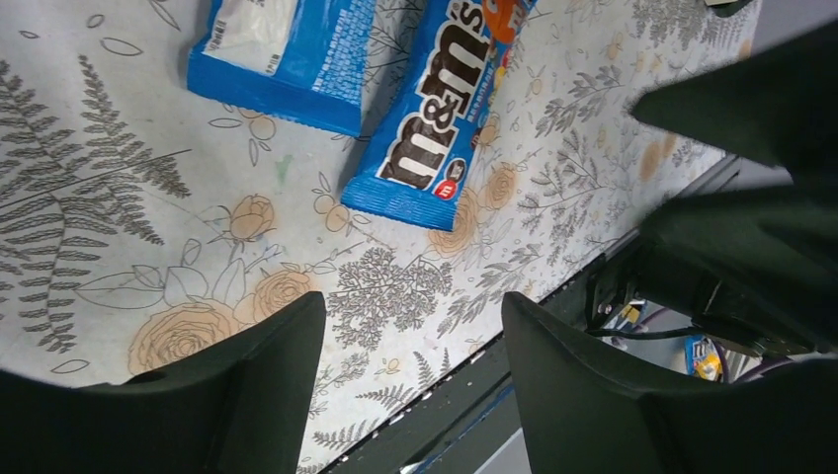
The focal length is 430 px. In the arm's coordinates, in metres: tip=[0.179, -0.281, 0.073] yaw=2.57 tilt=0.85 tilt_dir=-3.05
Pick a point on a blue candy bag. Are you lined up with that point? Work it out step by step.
Blue candy bag: at (278, 58)
Where the gripper would land if lowered straight down: (323, 243)
Gap right in the picture ≈ -0.020 m
Gap up in the picture ≈ 0.077 m
Picture right, in the arm's axes = (cos(yaw), sin(yaw)) = (cos(2.57), sin(2.57)) = (-0.841, 0.541)
Picture up, in the arm's axes = (-sin(yaw), cos(yaw)) = (-0.541, -0.841)
Move = gap right × picture right + gap up × picture up = -0.020 × (-0.841, 0.541) + 0.077 × (-0.541, -0.841) = (-0.025, -0.076) m
Goal = tip + move = (0.179, -0.281) + (-0.025, -0.076) = (0.154, -0.357) m
Distance to move = √((-0.025)² + (-0.076)²) = 0.080 m
Lined up (within 0.02 m)? 0.080 ≥ 0.02, so no
